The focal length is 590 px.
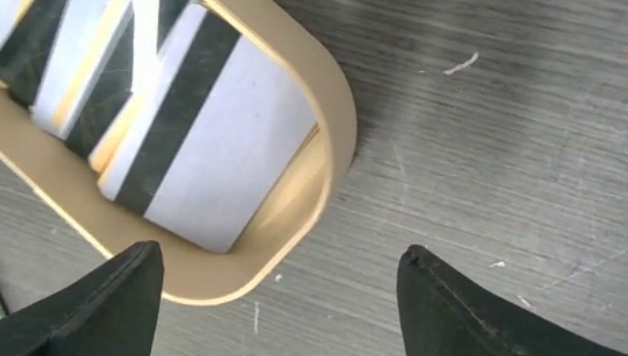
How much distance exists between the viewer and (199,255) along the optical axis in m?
0.222

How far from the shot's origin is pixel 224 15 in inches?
6.42

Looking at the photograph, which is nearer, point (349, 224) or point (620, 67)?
point (620, 67)

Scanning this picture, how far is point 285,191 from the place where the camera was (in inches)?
8.23

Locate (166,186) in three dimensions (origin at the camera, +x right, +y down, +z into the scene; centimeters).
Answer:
(-5.4, 0.3, 21.3)

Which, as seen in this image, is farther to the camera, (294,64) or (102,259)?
(102,259)

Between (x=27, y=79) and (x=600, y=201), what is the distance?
8.06 inches

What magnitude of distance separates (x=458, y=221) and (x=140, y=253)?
0.393 ft

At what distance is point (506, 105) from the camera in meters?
0.192

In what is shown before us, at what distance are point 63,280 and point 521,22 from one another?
23.2 cm

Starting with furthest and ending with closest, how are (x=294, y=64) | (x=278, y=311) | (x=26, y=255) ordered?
(x=26, y=255), (x=278, y=311), (x=294, y=64)

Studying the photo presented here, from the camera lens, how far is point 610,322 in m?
0.207

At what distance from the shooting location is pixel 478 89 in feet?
0.631

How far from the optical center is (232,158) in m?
0.204

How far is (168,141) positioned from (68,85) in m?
0.043

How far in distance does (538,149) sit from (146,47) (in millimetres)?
132

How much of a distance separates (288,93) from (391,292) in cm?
9.0

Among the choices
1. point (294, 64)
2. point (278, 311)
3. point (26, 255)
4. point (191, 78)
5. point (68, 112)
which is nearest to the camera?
point (294, 64)

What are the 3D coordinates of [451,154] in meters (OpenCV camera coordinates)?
(0.046, -0.008, 0.203)

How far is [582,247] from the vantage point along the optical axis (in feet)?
0.659

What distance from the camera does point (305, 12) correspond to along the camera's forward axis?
0.200m

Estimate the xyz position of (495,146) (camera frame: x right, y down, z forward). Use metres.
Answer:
(0.060, -0.010, 0.198)

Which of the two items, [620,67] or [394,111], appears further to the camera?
[394,111]
